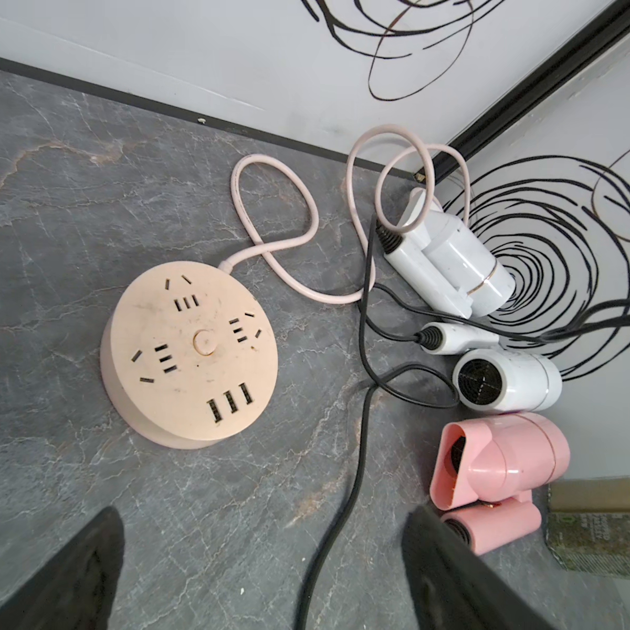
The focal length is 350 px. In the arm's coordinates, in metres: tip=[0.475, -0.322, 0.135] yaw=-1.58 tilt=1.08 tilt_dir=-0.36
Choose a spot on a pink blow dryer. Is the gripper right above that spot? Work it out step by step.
Pink blow dryer: pixel (496, 459)
Spot straight below the gripper: (140, 523)
Error right in the picture ≈ 0.271 m
Error up in the picture ≈ 0.044 m
Picture right, in the arm's axes = (cos(yaw), sin(yaw)) = (cos(-1.58), sin(-1.58)) = (-0.009, -1.000)
Picture up, in the arm's axes = (-sin(yaw), cos(yaw)) = (1.000, -0.009)
Move = error right × picture right + error up × picture up = 0.271 × (-0.009, -1.000) + 0.044 × (1.000, -0.009) = (0.042, -0.271) m
Target = tip + move = (0.475, -0.322) + (0.042, -0.271) = (0.517, -0.593) m
Distance to move = √(0.042² + (-0.271)²) = 0.274 m
Lined up (within 0.02 m)? 0.274 ≥ 0.02, so no
